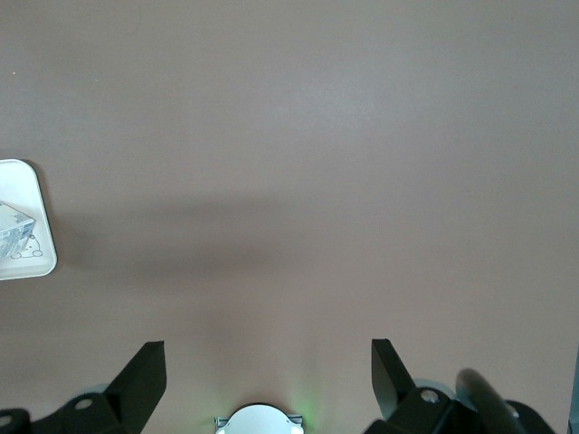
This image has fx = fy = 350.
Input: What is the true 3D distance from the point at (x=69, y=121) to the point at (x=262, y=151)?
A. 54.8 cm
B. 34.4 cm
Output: B.
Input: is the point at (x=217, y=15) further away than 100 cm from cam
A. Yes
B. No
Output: B.
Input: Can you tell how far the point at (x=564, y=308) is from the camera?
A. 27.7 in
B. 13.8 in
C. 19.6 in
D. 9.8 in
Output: A.
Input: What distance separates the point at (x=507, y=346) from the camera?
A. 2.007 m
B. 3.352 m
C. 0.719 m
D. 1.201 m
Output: C.
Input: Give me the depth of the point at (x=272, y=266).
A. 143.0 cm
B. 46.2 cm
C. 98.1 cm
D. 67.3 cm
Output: D.
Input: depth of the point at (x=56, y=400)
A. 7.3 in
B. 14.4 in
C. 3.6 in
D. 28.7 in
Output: D.
